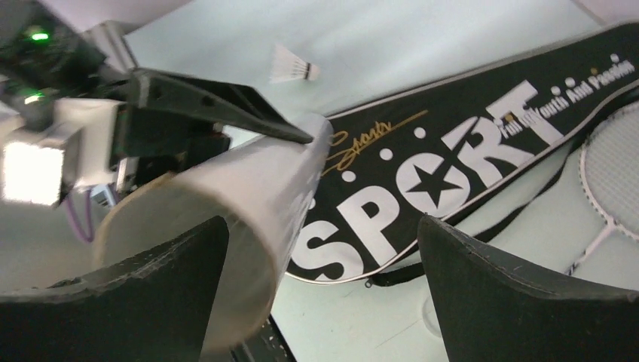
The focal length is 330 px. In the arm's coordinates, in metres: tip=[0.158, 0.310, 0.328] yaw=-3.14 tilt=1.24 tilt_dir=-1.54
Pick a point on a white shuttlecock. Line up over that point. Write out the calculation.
White shuttlecock: at (291, 69)
Where the gripper would land: (339, 271)
Gap right in the image ~ -0.069 m
Gap up in the image ~ 0.310 m
Image right, in the arm's axes = (cos(yaw), sin(yaw)) = (cos(-3.14), sin(-3.14)) = (-1.000, -0.002)
Image up, in the arm's axes = (-sin(yaw), cos(yaw)) = (0.002, -1.000)
Move = gap right * image right + gap up * image up = -0.069 * (-1.000, -0.002) + 0.310 * (0.002, -1.000) = (0.070, -0.310) m
Goal = tip + move = (0.158, 0.310) + (0.070, -0.310) = (0.228, 0.000) m
Length of the move = sqrt(0.070**2 + (-0.310)**2) = 0.318 m
Already lined up (within 0.02 m)? 0.318 >= 0.02, so no
